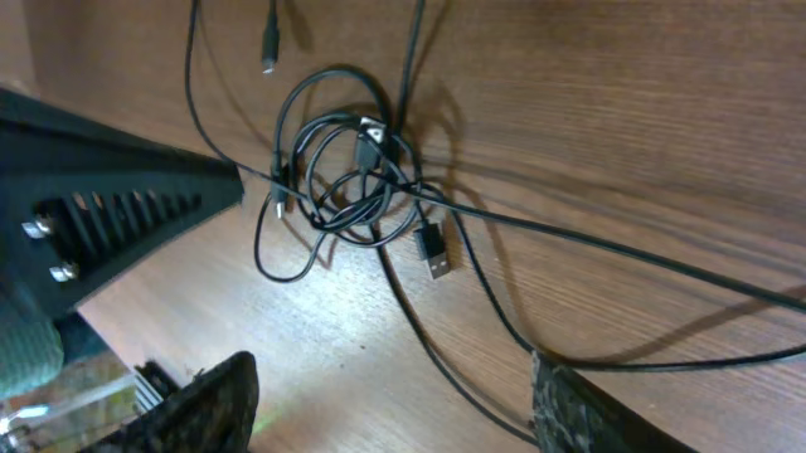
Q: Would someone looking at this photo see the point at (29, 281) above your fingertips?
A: Yes
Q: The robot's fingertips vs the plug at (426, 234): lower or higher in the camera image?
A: Lower
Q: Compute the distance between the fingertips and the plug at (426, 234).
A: Approximately 13.3 cm
